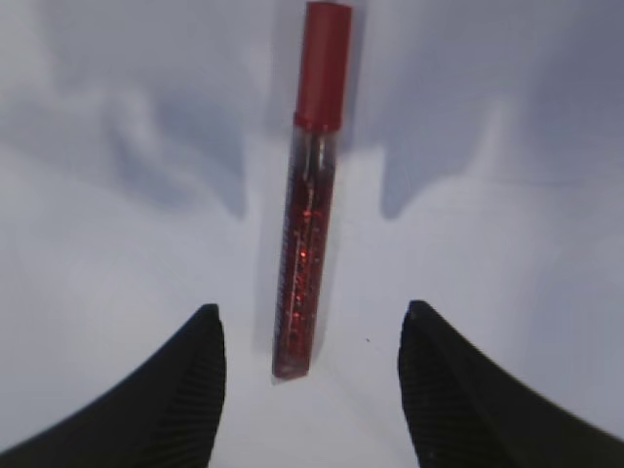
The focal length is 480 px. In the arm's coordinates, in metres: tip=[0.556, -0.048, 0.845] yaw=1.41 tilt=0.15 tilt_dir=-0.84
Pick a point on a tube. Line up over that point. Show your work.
Tube: at (307, 224)
Spot straight below the gripper: (318, 237)
Gap right in the image ≈ -0.003 m
Gap up in the image ≈ 0.005 m
Image right, in the arm's axes = (cos(yaw), sin(yaw)) = (cos(1.41), sin(1.41)) = (0.160, 0.987)
Image up, in the arm's axes = (-sin(yaw), cos(yaw)) = (-0.987, 0.160)
Move = gap right * image right + gap up * image up = -0.003 * (0.160, 0.987) + 0.005 * (-0.987, 0.160) = (-0.005, -0.002) m
New position = tip + move = (0.556, -0.048) + (-0.005, -0.002) = (0.551, -0.050) m
Length of the move = sqrt((-0.005)^2 + (-0.002)^2) = 0.005 m
Lined up already (within 0.02 m)? 0.005 < 0.02, so yes
